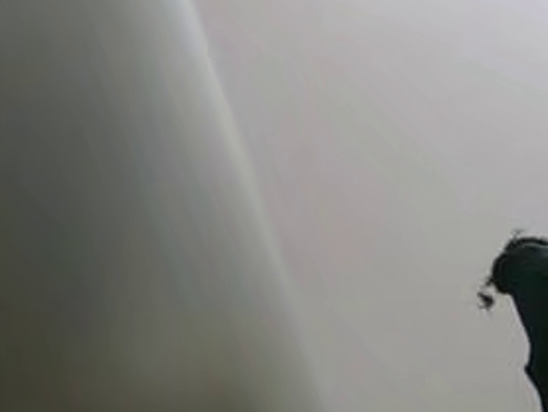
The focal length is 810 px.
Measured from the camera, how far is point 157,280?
0.226 feet

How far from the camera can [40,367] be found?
69mm

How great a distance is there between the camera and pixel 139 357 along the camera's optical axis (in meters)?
0.07

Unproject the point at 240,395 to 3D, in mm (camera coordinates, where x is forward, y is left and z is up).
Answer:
(76, 3, -17)

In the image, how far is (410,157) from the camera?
0.81 meters

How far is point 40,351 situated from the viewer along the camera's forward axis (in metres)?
0.07

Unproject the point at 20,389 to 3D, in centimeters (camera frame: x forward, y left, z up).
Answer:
(7.0, 2.2, -1.6)

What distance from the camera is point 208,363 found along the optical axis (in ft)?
0.24

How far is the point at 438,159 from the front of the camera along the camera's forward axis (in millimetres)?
809

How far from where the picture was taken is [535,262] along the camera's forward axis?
0.10 m

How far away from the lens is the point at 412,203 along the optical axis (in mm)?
796

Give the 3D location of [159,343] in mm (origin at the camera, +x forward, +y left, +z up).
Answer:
(71, 10, -12)
